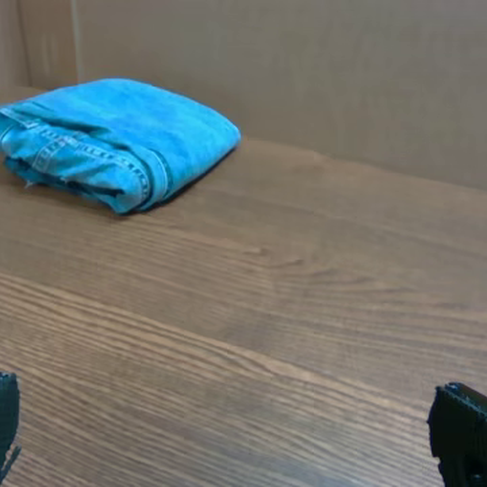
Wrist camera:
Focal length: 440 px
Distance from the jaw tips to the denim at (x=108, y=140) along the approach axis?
Around 35.7 cm forward.

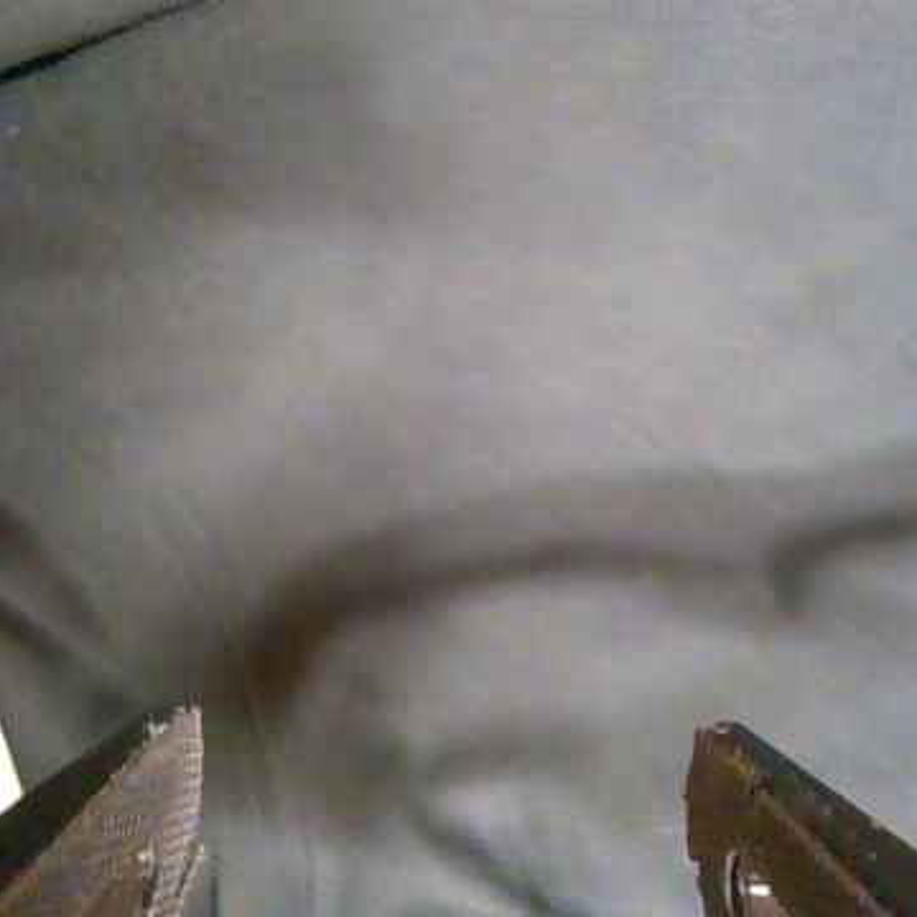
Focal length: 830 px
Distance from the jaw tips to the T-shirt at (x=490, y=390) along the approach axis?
Around 10.8 cm forward.

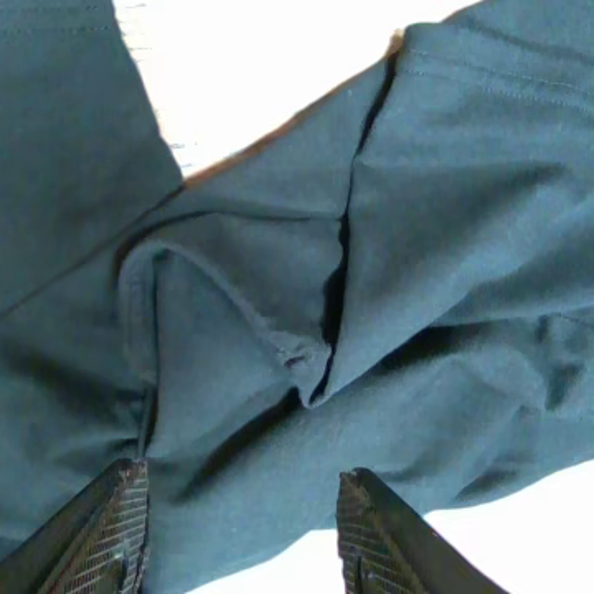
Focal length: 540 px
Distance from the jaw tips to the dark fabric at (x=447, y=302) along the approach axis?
Around 14.1 cm forward.

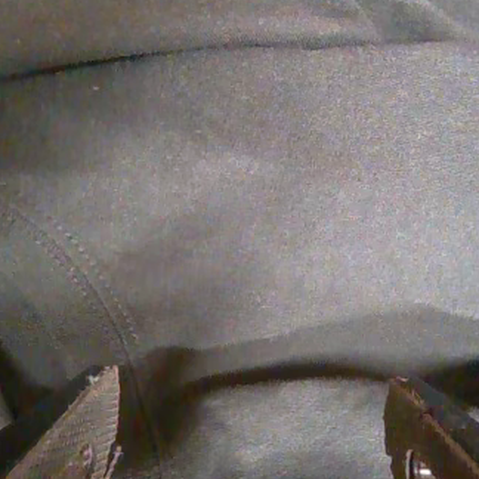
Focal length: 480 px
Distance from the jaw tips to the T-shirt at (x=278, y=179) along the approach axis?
Around 8.3 cm forward.

